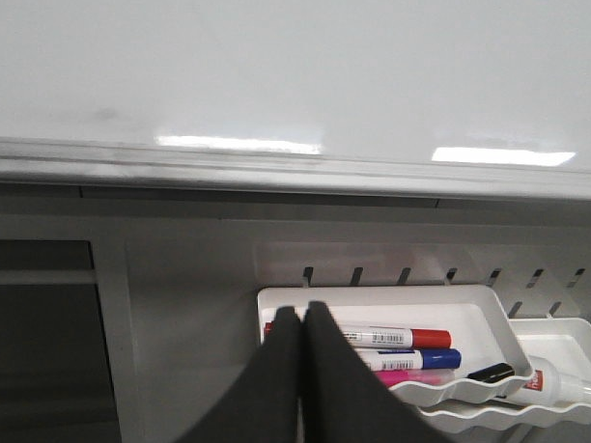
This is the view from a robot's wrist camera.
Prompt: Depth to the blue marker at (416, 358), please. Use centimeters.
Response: The blue marker at (416, 358) sits about 36.0 cm away.

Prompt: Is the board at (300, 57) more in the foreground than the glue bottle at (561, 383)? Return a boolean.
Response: true

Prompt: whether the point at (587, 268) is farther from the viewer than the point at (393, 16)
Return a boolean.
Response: true

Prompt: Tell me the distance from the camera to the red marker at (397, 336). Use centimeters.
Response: 37.2 cm, roughly.

